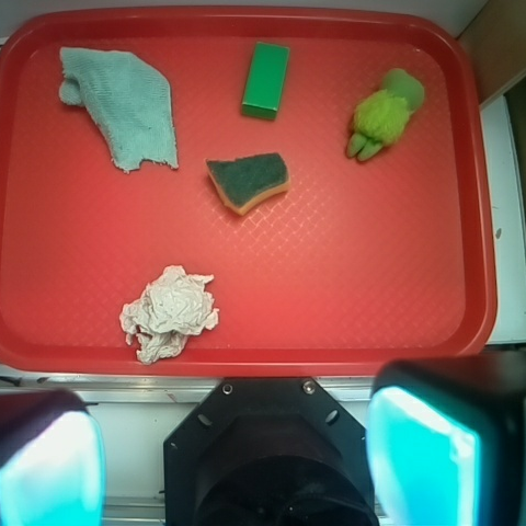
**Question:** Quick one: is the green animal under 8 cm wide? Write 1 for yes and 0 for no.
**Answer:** 1

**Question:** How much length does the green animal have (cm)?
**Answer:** 7.6

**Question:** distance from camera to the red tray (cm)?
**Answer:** 27.7

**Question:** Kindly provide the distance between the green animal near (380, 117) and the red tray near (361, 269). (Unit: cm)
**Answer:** 11.6

